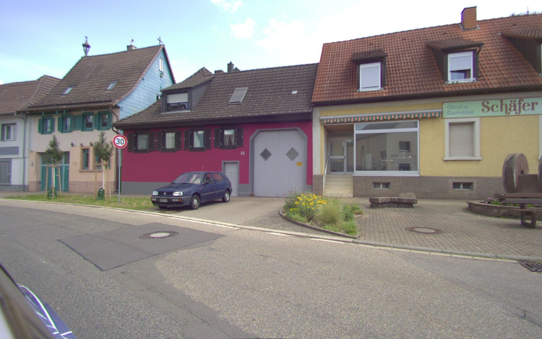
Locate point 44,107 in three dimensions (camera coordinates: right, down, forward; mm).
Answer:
(-16396, -4376, 20802)

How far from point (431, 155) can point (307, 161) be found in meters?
5.75

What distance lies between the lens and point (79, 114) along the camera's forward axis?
67.1 feet

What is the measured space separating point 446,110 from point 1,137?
3127cm

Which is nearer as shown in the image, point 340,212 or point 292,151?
point 340,212

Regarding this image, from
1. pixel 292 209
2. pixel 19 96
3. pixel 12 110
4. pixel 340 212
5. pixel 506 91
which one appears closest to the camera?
pixel 340 212

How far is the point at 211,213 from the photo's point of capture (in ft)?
32.1

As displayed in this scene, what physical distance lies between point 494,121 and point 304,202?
10.0m

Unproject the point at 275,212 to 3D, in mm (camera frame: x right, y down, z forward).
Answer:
(288, 1467, 9674)

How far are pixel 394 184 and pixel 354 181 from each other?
219cm

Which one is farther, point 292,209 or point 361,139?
point 361,139

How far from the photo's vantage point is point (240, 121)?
1554cm

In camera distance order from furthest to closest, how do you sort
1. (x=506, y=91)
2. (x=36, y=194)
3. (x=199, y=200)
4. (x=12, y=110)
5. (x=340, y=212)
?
(x=12, y=110) → (x=36, y=194) → (x=506, y=91) → (x=199, y=200) → (x=340, y=212)

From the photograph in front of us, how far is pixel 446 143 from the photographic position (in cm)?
1275

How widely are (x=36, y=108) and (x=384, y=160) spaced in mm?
24529

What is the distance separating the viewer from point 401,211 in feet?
30.4

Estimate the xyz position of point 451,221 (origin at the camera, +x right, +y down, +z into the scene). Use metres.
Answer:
(4.93, 1.37, 7.51)

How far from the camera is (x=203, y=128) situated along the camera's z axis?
16.9 metres

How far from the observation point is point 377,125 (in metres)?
15.6

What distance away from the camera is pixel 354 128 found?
14.0m

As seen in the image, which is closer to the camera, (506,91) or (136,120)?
(506,91)

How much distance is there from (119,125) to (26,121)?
10.1m

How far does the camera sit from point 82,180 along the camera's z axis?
65.3ft
